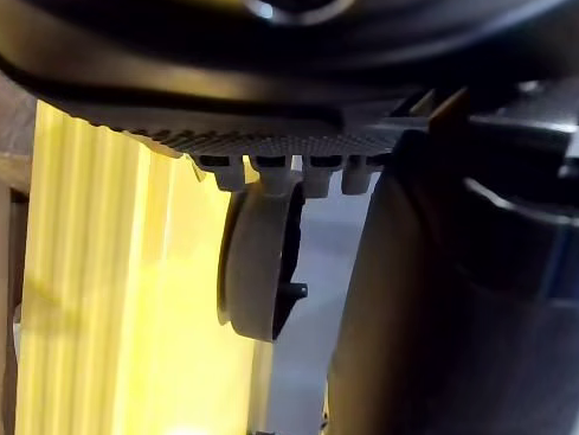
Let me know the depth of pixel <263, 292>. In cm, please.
approximately 25.4 centimeters

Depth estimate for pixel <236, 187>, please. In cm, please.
approximately 13.6 centimeters

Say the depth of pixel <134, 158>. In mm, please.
approximately 134 millimeters

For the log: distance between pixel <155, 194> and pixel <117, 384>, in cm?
approximately 8.0 centimeters

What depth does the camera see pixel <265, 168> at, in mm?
approximately 113 millimeters

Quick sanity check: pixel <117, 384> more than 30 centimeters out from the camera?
no

